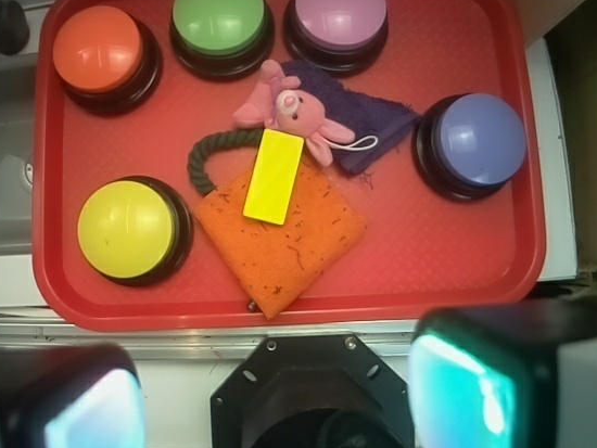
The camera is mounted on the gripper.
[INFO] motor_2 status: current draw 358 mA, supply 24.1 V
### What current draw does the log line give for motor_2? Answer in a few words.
358 mA

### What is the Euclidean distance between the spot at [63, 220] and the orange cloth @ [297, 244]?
About 19.4 cm.

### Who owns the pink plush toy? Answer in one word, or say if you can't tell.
Unknown

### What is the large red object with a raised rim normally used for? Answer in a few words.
Carrying or holding items

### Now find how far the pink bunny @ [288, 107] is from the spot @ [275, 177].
About 4.9 cm.

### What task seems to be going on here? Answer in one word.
Sorting

